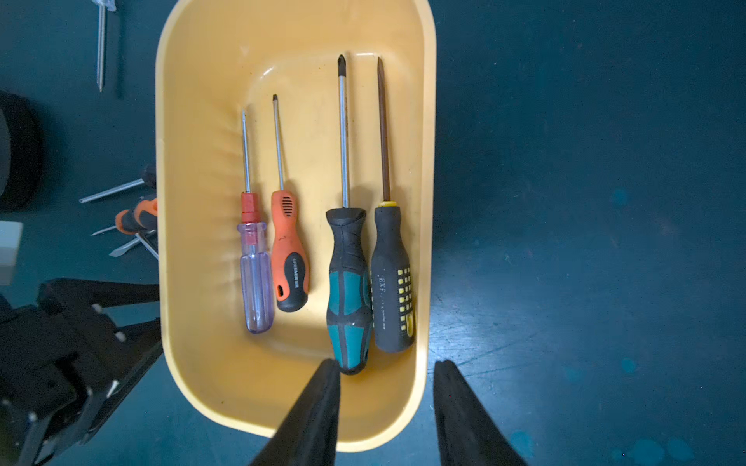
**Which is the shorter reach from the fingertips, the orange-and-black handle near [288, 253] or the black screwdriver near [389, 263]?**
The black screwdriver.

